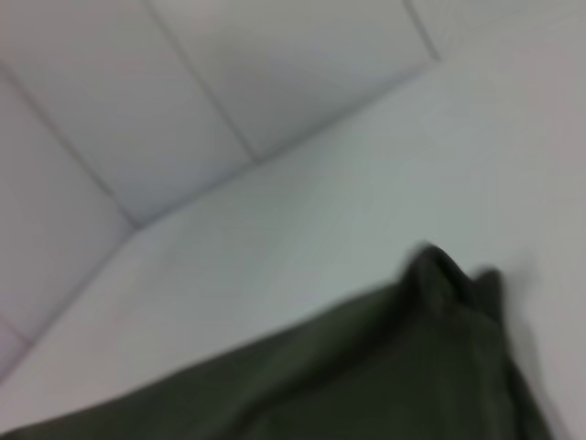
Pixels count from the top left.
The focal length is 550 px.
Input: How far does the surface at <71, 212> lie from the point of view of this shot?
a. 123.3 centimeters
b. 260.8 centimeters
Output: a. 123.3 centimeters
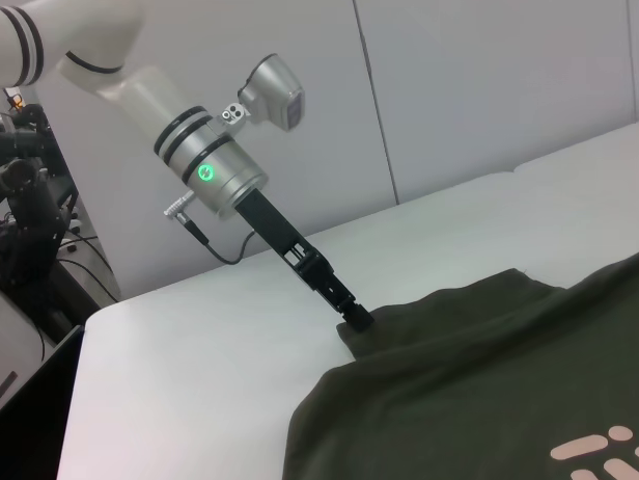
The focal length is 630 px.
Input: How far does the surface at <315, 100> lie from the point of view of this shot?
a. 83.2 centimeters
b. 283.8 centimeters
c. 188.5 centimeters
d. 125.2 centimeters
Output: a. 83.2 centimeters
